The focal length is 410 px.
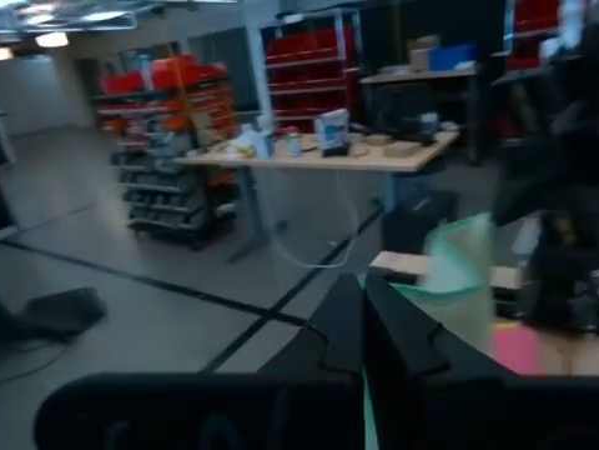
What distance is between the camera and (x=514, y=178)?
35.7 centimetres

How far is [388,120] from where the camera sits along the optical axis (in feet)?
7.556

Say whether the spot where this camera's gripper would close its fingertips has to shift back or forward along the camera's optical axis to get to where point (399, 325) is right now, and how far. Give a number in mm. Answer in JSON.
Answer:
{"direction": "back", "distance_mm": 34}

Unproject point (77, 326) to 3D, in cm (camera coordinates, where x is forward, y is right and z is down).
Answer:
(239.0, -126.0, 58.3)

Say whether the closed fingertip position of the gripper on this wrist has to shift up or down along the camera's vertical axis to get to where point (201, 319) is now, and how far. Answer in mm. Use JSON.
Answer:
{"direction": "down", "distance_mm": 512}

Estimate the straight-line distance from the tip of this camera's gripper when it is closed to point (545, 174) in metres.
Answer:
0.311

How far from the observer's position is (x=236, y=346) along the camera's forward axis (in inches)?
80.15

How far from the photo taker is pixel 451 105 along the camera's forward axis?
343.3 cm

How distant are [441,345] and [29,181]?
506.6cm

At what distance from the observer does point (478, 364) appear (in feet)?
0.195

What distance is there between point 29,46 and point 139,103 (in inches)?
85.18

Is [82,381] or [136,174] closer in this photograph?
[82,381]

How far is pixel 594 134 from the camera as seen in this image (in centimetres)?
32.6

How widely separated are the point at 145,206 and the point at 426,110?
234.8 centimetres

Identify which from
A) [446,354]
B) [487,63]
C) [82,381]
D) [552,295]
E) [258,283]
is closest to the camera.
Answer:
[82,381]

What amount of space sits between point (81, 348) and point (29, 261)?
1.600 metres

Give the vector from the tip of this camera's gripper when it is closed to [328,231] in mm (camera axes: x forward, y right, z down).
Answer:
(2936, 208, 33)

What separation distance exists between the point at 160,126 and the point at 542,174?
3.079 m

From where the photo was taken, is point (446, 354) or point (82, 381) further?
point (446, 354)

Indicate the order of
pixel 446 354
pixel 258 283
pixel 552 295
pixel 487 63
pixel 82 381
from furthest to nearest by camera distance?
1. pixel 487 63
2. pixel 258 283
3. pixel 552 295
4. pixel 446 354
5. pixel 82 381

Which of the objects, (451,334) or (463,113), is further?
(463,113)

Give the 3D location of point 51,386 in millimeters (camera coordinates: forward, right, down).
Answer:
(1973, -1162, 763)

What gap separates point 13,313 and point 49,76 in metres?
2.905

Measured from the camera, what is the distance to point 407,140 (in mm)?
2201

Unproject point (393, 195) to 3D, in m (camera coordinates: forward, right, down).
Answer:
(2.322, 0.551, -0.170)

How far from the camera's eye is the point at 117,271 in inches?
118.89

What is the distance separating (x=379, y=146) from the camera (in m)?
2.261
